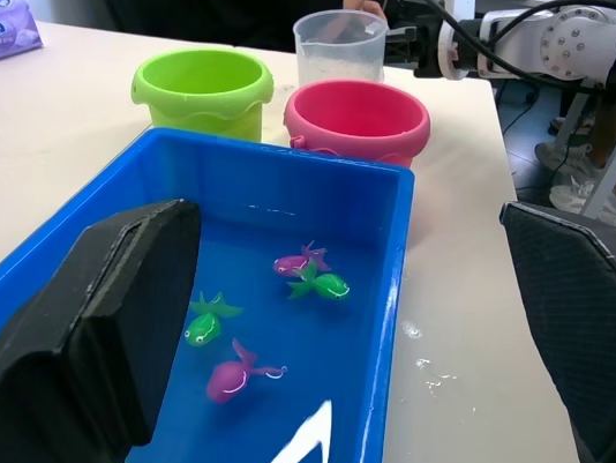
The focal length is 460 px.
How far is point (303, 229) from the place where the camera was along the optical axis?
334mm

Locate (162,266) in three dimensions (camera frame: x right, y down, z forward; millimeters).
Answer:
(-23, 6, 74)

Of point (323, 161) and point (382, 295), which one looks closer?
point (382, 295)

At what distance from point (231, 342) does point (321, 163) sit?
0.128 metres

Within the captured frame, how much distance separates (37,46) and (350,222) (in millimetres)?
613

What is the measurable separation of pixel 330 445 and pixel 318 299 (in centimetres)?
9.6

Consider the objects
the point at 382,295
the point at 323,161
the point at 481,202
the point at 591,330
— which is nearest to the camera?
the point at 591,330

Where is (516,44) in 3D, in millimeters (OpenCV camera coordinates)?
(183, -165, 392)

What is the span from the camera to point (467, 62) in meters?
0.429

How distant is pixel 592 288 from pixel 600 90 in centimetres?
38.0

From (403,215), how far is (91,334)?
0.725 feet

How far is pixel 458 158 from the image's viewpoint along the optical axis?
46.6 cm

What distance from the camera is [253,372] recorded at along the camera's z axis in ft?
0.815

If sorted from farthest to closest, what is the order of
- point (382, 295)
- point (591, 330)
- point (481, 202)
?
1. point (481, 202)
2. point (382, 295)
3. point (591, 330)

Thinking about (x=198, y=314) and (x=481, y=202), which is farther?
(x=481, y=202)

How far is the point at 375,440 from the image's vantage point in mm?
161

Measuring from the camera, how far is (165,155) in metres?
0.334

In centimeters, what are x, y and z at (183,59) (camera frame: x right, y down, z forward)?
(-11.5, -16.0, 42.9)

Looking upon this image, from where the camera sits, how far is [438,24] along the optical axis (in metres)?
0.429

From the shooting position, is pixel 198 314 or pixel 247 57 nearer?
pixel 198 314

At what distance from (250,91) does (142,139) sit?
9.5 cm

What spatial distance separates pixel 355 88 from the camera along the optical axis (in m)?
0.390

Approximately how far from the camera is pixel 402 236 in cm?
24.9
